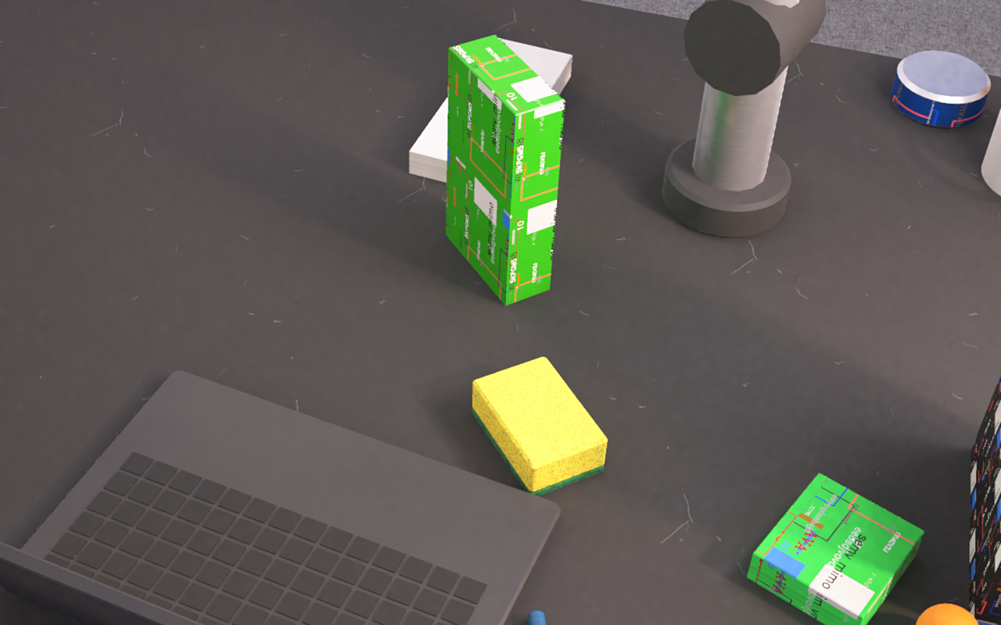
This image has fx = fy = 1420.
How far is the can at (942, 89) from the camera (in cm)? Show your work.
True span: about 8.3 cm
Opposite edges: (894, 77), (985, 101)
Span in the image = sqrt((985 - 894)^2 + (101 - 77)^2) = 94 px
Distance = focal length * true span / span in the image = 1420 * 8.3 / 94 = 125.4 cm
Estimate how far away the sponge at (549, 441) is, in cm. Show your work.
True span: about 9.6 cm
Opposite edges: (502, 371), (576, 481)
Span in the image = sqrt((576 - 502)^2 + (481 - 371)^2) = 133 px
Distance = focal length * true span / span in the image = 1420 * 9.6 / 133 = 102.5 cm
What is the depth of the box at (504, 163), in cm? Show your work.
True span: about 19.8 cm
Opposite edges: (503, 302), (506, 45)
Span in the image = sqrt((506 - 503)^2 + (302 - 45)^2) = 257 px
Distance = focal length * true span / span in the image = 1420 * 19.8 / 257 = 109.4 cm
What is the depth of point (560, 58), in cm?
132.1
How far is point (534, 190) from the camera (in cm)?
104.1
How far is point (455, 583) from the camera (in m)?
0.898
